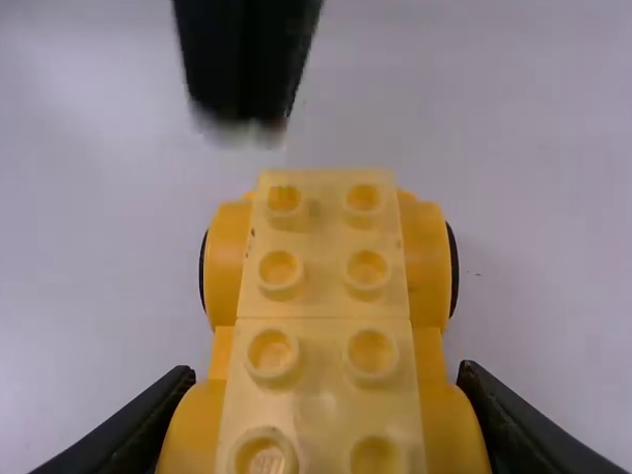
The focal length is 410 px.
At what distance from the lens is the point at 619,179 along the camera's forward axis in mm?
134

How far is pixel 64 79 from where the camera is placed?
0.626 feet

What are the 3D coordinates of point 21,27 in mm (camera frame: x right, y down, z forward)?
(-160, -114, 222)

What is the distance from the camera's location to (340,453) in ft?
0.197

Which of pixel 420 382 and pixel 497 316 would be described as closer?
pixel 420 382

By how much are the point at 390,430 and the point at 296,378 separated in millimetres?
17

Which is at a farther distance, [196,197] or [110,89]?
[110,89]

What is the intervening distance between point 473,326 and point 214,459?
7.6 centimetres

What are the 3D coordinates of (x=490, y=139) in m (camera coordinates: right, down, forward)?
(0.064, -0.036, 0.149)

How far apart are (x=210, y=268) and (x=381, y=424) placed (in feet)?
0.159

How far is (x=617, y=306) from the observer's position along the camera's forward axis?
110mm

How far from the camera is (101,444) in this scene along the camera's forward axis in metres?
0.060

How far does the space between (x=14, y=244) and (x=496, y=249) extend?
158 millimetres

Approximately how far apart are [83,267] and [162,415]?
7.6 cm

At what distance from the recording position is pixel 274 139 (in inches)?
6.19

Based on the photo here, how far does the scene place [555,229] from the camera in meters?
0.125

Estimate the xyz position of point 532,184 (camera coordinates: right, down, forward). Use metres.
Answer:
(0.073, -0.018, 0.136)

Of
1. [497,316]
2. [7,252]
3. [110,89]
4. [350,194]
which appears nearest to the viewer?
[350,194]

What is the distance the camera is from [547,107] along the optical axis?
0.513 feet

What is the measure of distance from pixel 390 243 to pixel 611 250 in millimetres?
86

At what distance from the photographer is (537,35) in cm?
18.4

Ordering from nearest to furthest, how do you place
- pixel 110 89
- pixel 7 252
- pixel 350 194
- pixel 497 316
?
pixel 350 194 < pixel 497 316 < pixel 7 252 < pixel 110 89

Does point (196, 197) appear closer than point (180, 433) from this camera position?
No
